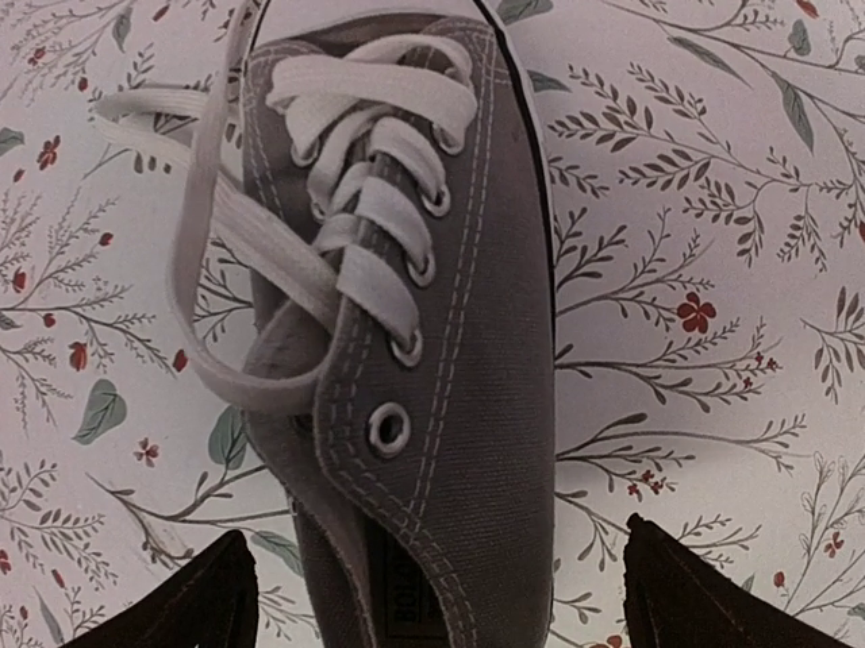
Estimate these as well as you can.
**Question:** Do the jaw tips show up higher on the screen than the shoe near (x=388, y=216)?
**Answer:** Nope.

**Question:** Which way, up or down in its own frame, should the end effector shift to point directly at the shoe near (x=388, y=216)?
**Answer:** It's up in the gripper's frame.

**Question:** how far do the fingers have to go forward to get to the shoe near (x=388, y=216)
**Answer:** Roughly 19 millimeters ahead of the tips.

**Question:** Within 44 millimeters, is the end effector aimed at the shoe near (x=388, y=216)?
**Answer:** nope

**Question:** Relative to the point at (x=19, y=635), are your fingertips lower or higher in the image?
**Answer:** In the image, the fingertips appear higher than the point at (x=19, y=635).

